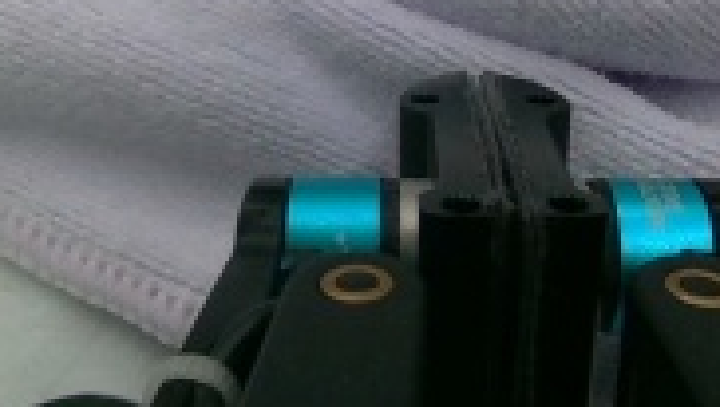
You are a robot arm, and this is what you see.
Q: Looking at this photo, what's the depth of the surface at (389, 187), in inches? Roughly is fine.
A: 3 in
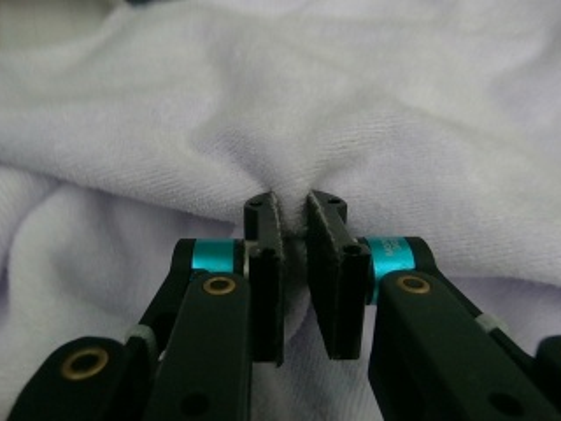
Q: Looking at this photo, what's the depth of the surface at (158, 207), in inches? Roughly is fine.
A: 5 in
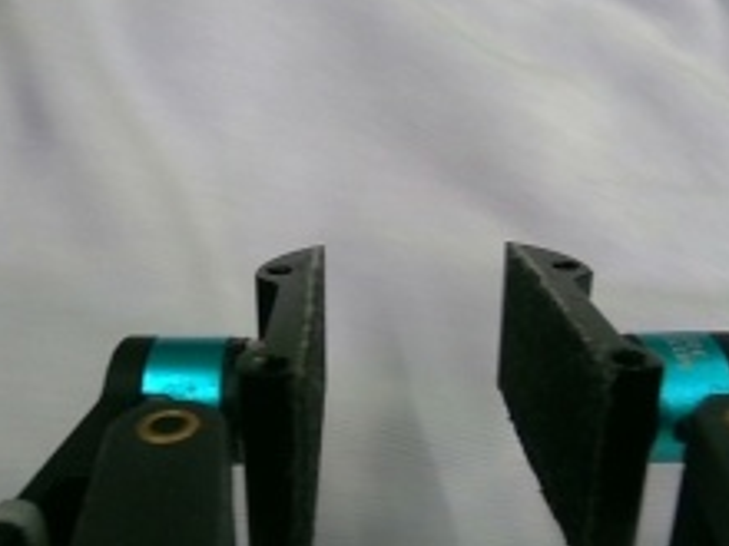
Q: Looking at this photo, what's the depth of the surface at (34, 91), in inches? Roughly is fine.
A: 8 in
